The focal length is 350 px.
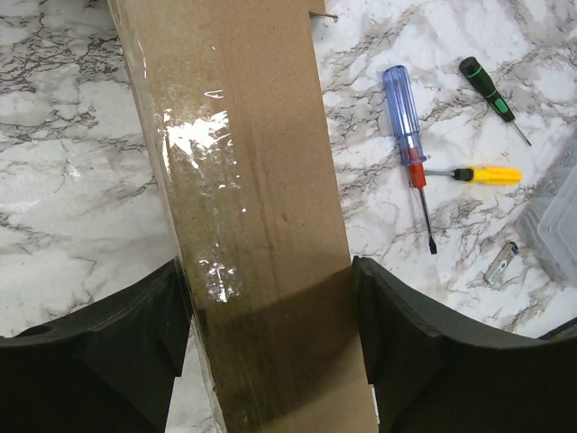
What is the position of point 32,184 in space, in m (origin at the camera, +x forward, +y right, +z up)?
(0.246, -0.182, 0.026)

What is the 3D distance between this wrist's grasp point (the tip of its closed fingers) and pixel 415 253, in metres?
0.27

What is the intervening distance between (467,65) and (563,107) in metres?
0.19

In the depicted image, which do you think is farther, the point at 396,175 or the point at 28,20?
the point at 396,175

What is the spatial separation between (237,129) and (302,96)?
26 mm

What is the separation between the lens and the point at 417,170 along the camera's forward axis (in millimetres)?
354

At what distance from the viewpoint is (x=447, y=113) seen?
385mm

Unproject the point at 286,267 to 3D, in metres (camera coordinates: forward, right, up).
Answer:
(0.124, -0.002, -0.016)

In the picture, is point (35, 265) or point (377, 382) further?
point (35, 265)

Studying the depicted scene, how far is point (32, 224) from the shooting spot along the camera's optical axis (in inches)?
9.75

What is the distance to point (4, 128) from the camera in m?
0.24

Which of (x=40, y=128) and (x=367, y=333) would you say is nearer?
(x=367, y=333)

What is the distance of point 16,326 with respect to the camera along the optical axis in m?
0.25

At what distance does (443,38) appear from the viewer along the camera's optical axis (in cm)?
37.4

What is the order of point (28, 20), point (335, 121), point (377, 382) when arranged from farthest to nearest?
point (335, 121)
point (28, 20)
point (377, 382)

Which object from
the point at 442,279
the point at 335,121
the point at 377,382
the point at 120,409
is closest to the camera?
the point at 120,409

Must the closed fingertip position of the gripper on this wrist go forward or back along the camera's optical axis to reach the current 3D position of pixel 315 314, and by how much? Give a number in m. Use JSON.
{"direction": "back", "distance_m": 0.019}

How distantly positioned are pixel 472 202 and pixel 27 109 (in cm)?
43.3

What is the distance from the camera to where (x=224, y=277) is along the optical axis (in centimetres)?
11.6

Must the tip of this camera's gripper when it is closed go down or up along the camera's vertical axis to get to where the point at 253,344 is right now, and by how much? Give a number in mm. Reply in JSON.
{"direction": "down", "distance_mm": 24}

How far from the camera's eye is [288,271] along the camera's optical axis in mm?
125

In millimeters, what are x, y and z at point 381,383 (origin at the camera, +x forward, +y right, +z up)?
(103, 26, -48)

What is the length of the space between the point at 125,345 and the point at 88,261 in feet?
0.70

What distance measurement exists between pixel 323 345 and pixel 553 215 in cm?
40.2

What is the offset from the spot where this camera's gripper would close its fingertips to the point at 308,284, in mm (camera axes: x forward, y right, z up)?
(-21, 13, -4)

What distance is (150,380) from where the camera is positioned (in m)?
0.10
